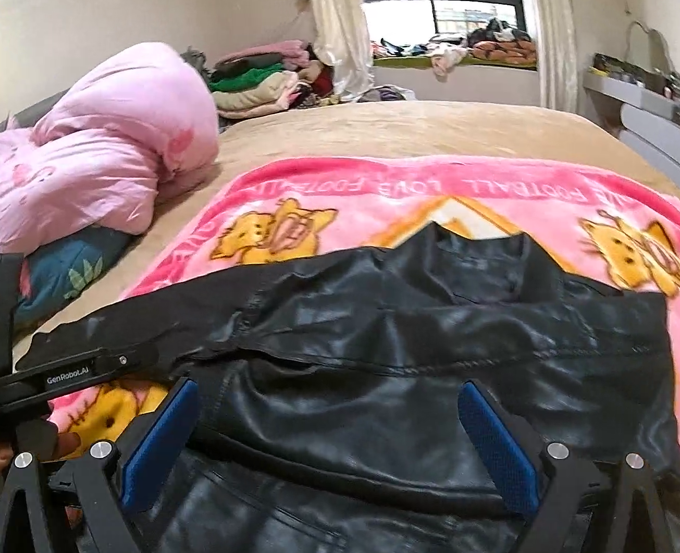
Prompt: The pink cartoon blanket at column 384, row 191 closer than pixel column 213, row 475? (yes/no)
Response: No.

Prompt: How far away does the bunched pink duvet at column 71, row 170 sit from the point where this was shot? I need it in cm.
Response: 41.9 cm.

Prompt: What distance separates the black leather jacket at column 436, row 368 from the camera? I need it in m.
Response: 0.224 m.

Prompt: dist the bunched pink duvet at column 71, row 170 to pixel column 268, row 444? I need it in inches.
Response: 23.8 in.

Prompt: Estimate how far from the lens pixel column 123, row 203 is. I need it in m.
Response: 0.540 m.

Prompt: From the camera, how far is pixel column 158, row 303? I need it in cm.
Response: 36.3 cm.

